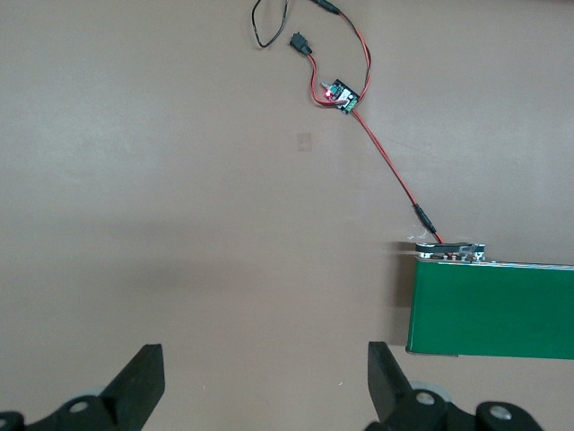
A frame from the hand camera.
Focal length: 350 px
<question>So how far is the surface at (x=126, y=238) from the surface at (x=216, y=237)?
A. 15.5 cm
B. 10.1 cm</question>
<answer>A</answer>
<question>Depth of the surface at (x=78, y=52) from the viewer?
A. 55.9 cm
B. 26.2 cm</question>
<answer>A</answer>
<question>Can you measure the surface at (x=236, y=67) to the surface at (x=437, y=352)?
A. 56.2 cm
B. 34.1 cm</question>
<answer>A</answer>
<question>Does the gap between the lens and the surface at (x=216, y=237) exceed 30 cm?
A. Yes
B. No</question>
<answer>A</answer>
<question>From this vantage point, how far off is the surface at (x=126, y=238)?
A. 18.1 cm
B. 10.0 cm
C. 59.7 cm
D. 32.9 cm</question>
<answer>C</answer>
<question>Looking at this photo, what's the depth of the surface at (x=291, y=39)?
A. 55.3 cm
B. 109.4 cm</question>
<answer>A</answer>
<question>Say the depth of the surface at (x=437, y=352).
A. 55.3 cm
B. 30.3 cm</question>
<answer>A</answer>
